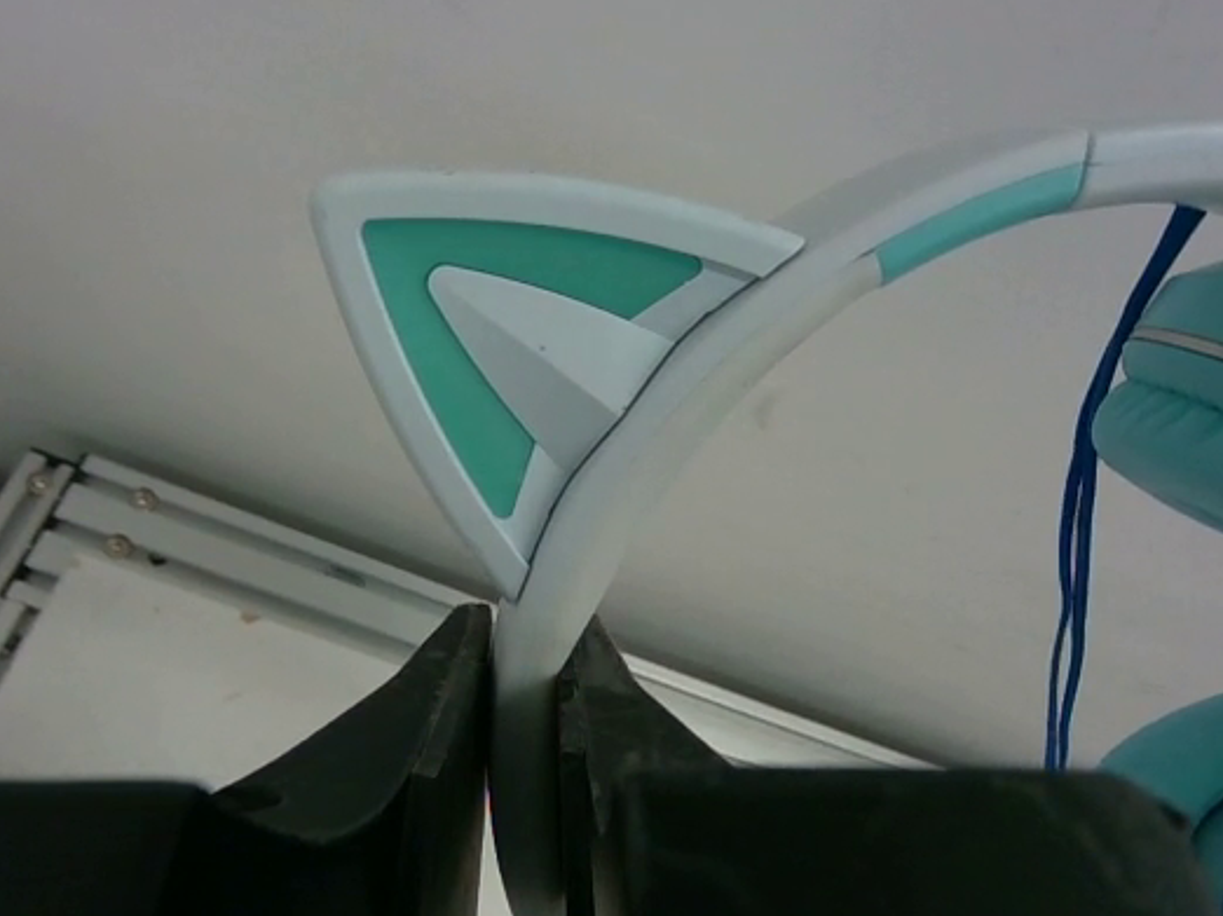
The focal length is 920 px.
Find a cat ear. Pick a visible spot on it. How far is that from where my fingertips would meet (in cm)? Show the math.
Where the fingertips would meet: pixel (523, 628), depth ≈ 14.9 cm
Cat ear: pixel (514, 305), depth ≈ 10.3 cm
Ahead = object depth − fingertip depth = 10.3 − 14.9 = -4.6 cm
Right of the fingertips ≈ 0.1 cm
Down from the fingertips ≈ -4.1 cm
Distance = √(ahead² + right² + down²) = √((-4.6)² + 0.1² + (-4.1)²) = 6.2 cm
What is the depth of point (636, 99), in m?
0.280
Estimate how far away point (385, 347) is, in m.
0.105
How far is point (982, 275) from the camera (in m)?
0.303
